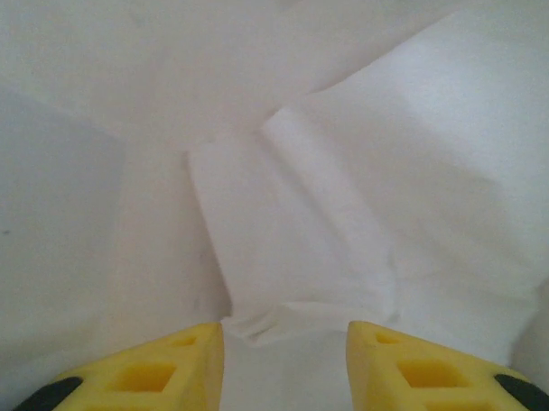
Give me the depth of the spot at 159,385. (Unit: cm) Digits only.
7.3
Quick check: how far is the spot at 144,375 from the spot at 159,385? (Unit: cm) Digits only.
0.4
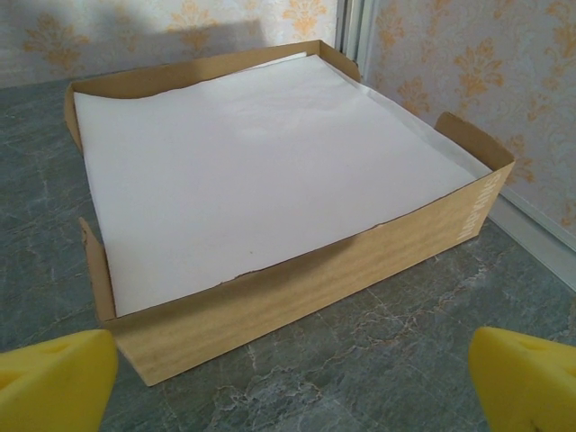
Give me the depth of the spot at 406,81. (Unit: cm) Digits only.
42.7
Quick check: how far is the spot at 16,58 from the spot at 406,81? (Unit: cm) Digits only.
42.7
